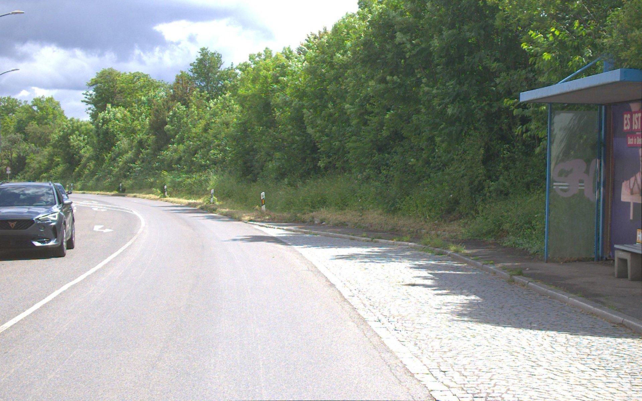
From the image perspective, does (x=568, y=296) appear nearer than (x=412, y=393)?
No

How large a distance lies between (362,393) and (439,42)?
22.5 meters

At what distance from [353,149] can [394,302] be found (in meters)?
30.4

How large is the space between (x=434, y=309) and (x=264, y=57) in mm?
55620

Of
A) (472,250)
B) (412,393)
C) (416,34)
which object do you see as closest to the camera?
(412,393)

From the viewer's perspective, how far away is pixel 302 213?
132ft

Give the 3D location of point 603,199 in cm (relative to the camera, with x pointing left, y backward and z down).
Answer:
(-479, -1929, 6)

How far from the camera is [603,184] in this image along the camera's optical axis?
19.3 m

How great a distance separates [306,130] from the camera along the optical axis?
4814cm

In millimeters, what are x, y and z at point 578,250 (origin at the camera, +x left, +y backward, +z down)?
(-4382, -19325, 901)

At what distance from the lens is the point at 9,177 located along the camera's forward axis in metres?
12.4

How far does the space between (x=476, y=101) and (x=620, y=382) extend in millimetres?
20099

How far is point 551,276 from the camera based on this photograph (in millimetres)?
17177

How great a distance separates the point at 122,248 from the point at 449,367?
17.2 metres

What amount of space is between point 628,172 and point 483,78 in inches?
406

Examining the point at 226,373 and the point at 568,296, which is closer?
the point at 226,373

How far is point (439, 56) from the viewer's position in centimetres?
2997

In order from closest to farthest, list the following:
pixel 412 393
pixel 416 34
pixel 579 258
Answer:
pixel 412 393 < pixel 579 258 < pixel 416 34

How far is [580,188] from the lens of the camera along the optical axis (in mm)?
19276

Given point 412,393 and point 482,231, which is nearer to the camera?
point 412,393

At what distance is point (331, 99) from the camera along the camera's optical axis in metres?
45.8

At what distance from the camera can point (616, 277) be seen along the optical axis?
55.5 ft

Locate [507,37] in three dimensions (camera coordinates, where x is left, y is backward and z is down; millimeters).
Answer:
(-4646, -28193, -3890)
